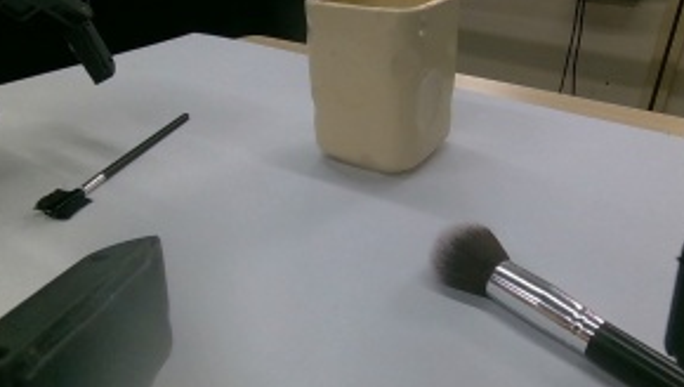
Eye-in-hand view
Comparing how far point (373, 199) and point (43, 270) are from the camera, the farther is point (373, 199).
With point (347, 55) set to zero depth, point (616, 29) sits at 102.3 cm.
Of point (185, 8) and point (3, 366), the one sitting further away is point (185, 8).
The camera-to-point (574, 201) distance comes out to 31.1 cm.
